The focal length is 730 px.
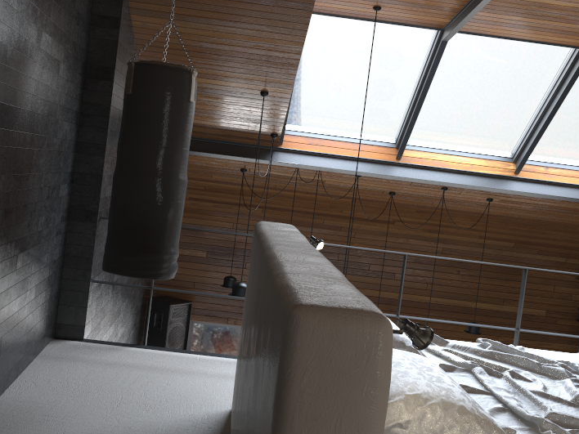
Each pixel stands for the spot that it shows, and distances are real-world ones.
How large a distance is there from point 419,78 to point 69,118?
3702 mm

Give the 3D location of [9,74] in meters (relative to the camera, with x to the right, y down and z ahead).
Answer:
(-1.31, -0.67, 3.33)

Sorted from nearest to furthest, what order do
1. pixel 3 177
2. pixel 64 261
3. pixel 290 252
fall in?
pixel 290 252 → pixel 3 177 → pixel 64 261

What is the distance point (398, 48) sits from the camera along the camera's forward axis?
6933 millimetres

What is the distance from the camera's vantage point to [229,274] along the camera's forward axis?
10.0m

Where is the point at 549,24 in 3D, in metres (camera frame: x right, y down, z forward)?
(2.22, -1.65, 6.21)

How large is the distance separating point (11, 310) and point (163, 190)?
1062mm

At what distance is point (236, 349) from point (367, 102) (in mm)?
4627

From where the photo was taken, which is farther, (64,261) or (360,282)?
(360,282)

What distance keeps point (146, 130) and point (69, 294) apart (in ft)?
5.66

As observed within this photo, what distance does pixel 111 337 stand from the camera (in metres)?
6.74

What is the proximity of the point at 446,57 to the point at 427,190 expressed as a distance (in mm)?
2015

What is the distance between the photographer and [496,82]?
723cm

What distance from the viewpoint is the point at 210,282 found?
32.8ft

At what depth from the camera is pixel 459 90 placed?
7.33 meters

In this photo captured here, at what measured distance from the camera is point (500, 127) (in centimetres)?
774

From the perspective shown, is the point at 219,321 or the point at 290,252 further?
the point at 219,321

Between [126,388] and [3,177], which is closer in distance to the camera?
[3,177]

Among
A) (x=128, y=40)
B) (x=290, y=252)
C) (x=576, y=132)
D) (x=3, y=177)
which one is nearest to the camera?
(x=290, y=252)

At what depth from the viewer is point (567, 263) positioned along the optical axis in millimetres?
10303

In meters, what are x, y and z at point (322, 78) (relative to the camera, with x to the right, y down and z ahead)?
(0.33, -1.40, 7.27)

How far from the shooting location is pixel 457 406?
2197 mm

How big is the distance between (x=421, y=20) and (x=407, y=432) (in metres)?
4.98
